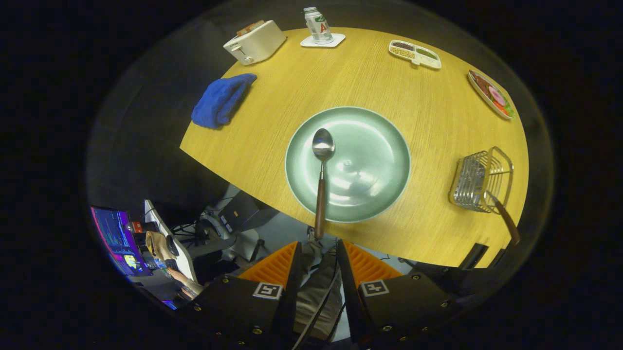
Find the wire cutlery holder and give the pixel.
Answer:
[482,181]

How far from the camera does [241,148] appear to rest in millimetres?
332

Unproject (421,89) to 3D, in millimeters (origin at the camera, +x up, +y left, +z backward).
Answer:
(234, -237, -236)

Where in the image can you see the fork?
[507,220]

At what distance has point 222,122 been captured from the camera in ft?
1.106

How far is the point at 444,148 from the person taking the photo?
219 mm

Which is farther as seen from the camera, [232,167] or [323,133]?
[232,167]

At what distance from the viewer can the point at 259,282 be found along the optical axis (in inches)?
2.73

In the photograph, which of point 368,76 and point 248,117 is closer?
point 368,76

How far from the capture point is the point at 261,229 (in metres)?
1.234

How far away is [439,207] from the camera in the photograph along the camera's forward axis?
216mm

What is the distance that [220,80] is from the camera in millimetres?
315

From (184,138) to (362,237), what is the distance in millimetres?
654

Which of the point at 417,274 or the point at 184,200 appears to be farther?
the point at 184,200

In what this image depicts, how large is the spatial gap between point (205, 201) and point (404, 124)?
1428 mm

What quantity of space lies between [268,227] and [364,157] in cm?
117.2

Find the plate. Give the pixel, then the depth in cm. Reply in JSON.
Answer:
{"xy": [375, 165], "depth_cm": 25.1}

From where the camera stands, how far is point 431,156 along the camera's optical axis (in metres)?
0.227

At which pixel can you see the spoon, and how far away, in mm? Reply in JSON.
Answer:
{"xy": [321, 180], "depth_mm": 248}

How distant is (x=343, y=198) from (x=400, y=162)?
11.8 centimetres

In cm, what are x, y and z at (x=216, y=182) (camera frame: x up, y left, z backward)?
(-0.5, 76.6, -107.1)
